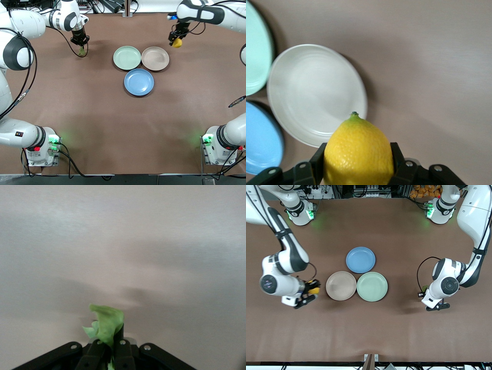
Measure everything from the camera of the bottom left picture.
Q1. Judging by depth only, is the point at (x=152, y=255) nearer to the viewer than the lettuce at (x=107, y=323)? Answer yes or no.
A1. no

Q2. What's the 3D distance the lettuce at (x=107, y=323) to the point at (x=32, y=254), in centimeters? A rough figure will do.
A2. about 14 cm

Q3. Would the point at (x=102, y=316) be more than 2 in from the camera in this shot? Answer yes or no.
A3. yes

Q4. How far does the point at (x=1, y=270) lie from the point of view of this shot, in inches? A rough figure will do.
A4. about 8 in

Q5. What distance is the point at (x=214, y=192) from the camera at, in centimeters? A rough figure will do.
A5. about 17 cm

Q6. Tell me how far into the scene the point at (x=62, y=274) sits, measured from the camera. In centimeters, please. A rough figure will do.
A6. about 20 cm

